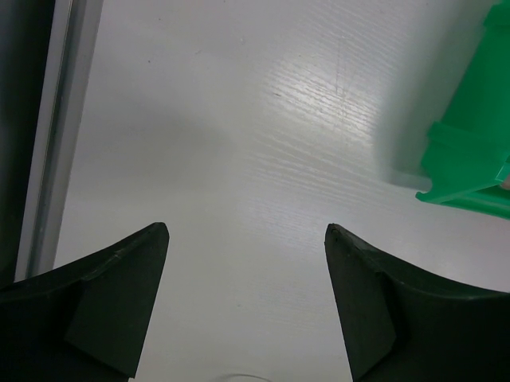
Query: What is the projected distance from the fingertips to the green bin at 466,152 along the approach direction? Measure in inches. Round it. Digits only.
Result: 3
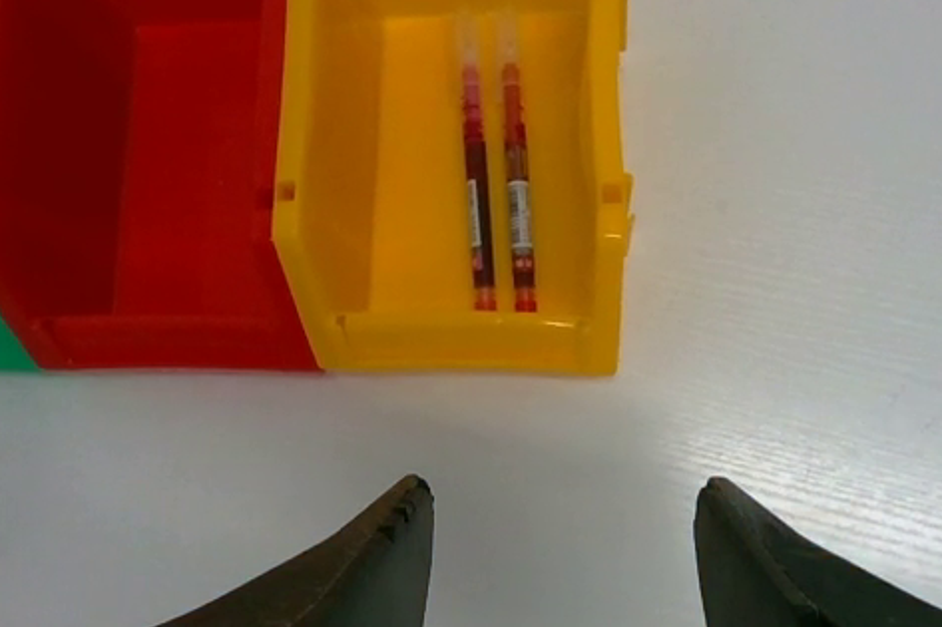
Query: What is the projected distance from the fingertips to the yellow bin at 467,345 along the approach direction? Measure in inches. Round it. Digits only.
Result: 5
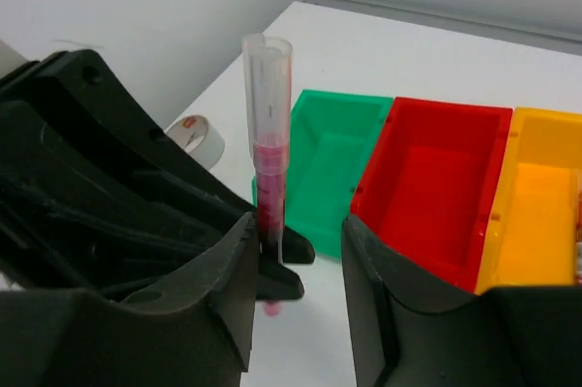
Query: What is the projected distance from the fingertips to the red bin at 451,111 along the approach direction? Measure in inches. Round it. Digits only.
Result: 9
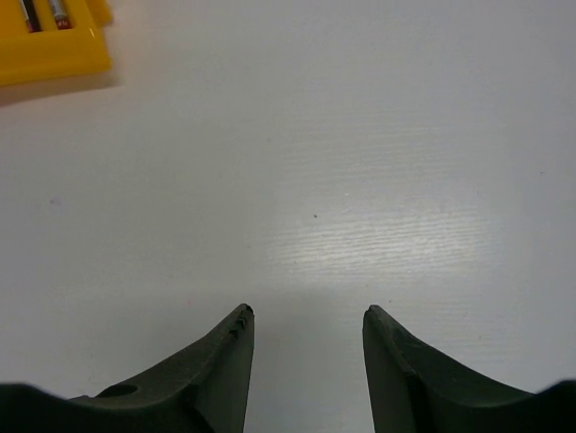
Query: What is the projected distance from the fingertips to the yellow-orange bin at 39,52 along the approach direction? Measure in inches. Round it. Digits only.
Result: 8
